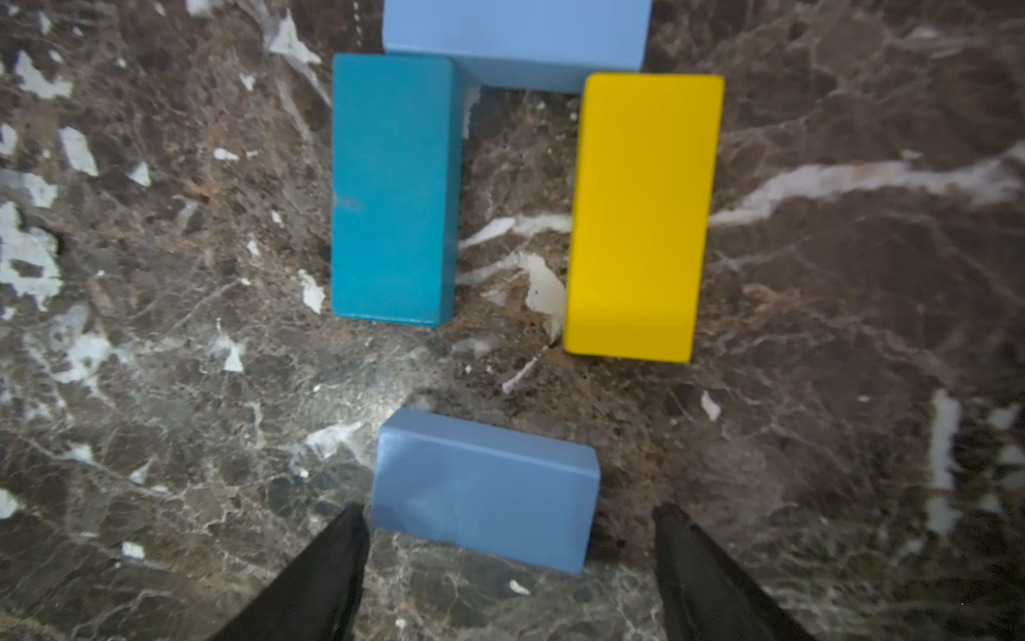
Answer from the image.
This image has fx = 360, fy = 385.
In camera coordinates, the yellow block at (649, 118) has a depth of 81mm.
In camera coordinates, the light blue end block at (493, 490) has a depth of 95mm.
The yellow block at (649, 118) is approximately 31mm in width.
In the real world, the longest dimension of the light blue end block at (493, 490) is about 59mm.
